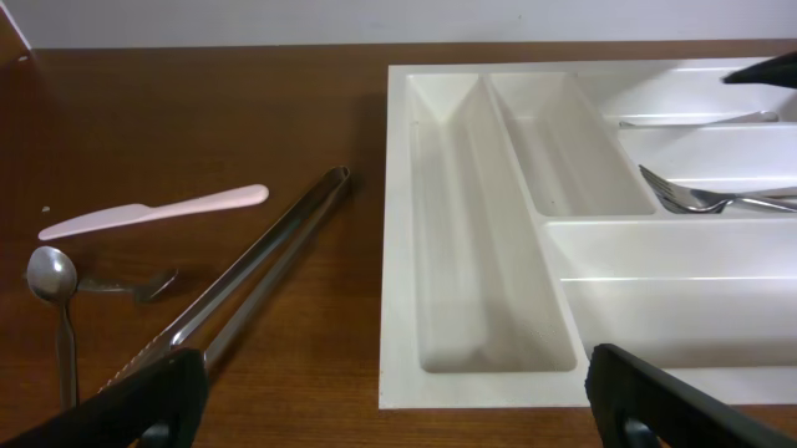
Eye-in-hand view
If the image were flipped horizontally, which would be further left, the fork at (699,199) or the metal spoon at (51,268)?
The fork
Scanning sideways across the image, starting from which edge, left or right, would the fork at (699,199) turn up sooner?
Right
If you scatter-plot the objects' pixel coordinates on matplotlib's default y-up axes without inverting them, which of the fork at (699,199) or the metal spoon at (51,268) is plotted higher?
The metal spoon
